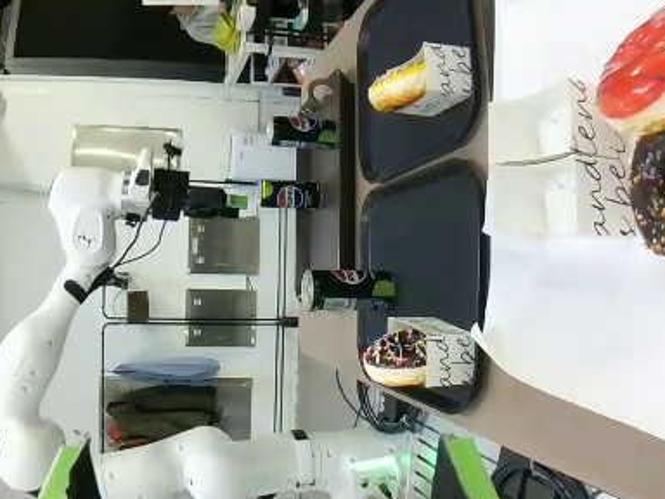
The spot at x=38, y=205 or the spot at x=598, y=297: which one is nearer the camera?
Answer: The spot at x=598, y=297.
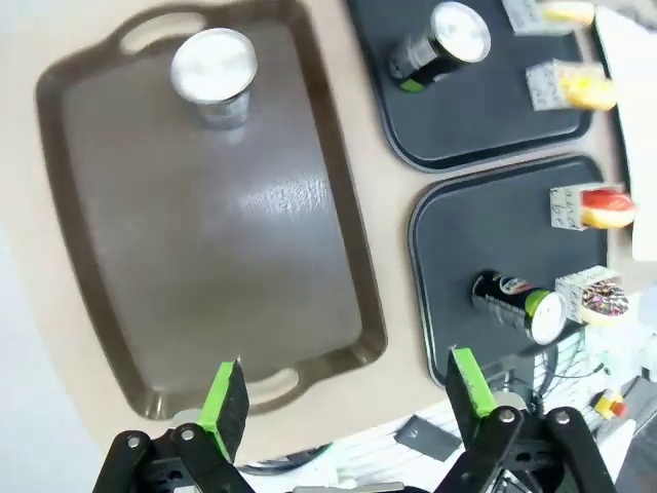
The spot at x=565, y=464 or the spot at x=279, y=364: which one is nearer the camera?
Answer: The spot at x=565, y=464.
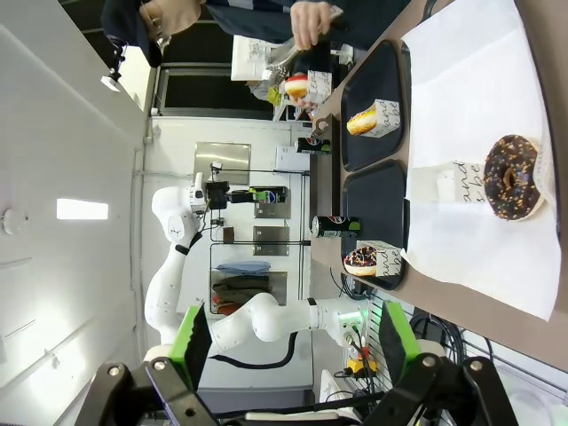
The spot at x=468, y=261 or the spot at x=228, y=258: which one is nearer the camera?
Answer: The spot at x=468, y=261.
